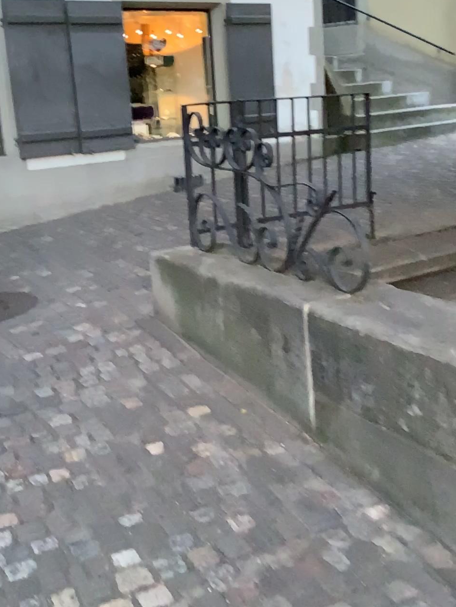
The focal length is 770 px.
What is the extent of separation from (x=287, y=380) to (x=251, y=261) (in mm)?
834

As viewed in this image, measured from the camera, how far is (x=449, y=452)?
93.0 inches

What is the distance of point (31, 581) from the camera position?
232cm

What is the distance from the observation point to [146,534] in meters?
2.53

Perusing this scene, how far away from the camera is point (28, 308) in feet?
15.3

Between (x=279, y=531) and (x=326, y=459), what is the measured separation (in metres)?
0.49

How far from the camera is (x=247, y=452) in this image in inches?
119

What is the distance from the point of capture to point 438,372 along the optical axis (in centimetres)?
234

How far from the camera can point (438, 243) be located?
5.04 metres

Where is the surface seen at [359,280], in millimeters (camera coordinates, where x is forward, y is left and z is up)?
(3276, -555, 102)

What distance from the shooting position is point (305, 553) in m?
2.43

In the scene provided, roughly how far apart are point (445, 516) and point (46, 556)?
123cm

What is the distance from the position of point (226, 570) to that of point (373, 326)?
93cm

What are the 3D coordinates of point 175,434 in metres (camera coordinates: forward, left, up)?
(3.15, 0.21, -0.53)

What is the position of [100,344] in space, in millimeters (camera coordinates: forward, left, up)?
(4087, 681, -217)

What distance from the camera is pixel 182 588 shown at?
2277 mm
